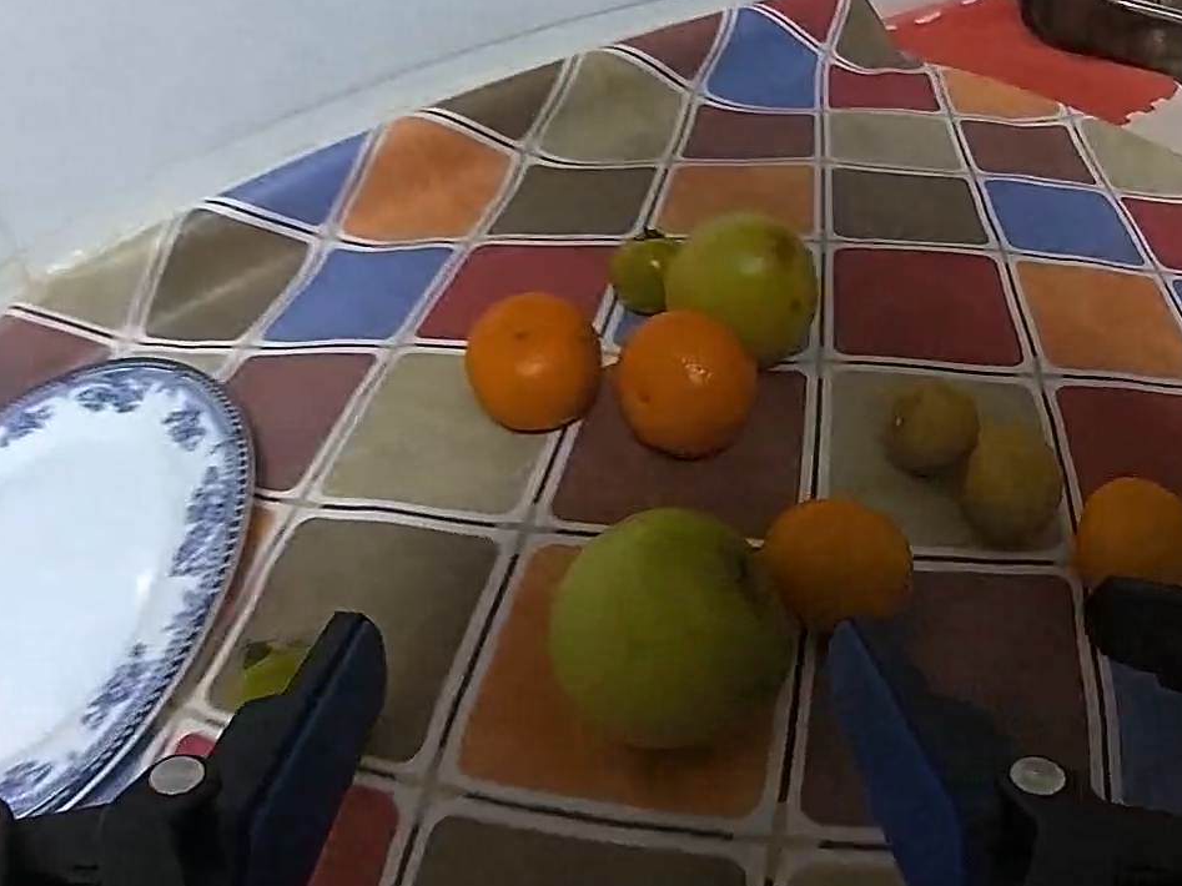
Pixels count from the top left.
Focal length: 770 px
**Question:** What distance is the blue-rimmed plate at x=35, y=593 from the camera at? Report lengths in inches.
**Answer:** 8.0 inches

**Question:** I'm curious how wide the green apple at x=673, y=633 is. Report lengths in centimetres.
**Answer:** 4.5 centimetres

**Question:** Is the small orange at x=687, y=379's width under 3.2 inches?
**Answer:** yes

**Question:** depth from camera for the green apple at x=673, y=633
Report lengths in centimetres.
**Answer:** 13.3 centimetres

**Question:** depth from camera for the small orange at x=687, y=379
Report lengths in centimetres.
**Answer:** 19.9 centimetres

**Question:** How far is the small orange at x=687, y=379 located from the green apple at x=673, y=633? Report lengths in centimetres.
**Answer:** 8.3 centimetres

